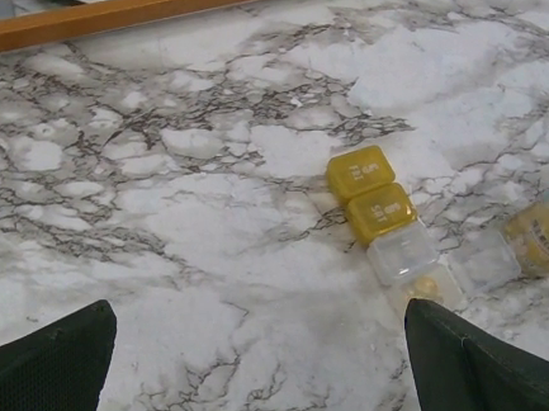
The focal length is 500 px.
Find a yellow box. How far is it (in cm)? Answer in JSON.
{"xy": [360, 171], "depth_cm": 31.5}
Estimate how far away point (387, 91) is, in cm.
38.0
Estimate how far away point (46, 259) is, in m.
0.27
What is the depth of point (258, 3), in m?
0.38
